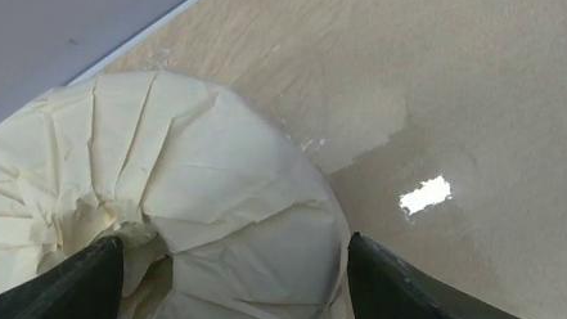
[request] Relative to where the hand is now, is the cream-wrapped roll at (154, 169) left or right?
(A) right
(B) left
[reply] B
